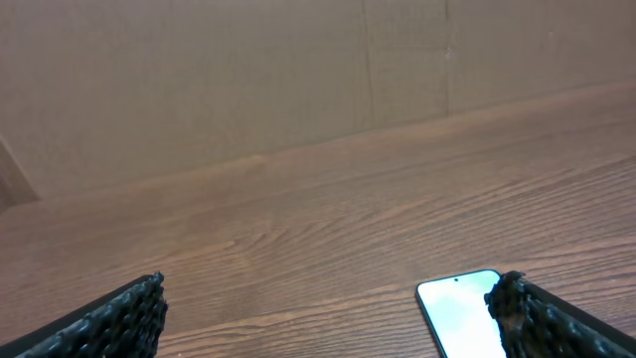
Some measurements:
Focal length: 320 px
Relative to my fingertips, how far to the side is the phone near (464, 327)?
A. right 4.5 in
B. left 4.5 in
A.
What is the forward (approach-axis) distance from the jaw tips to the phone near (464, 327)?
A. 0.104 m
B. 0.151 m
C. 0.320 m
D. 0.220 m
A.
